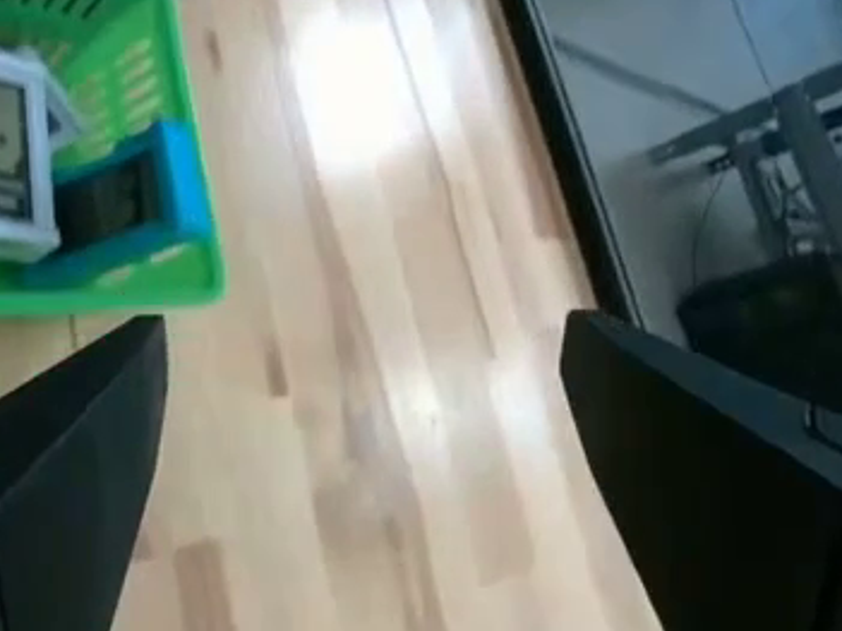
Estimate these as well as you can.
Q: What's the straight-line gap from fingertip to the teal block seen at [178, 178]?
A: 0.128 m.
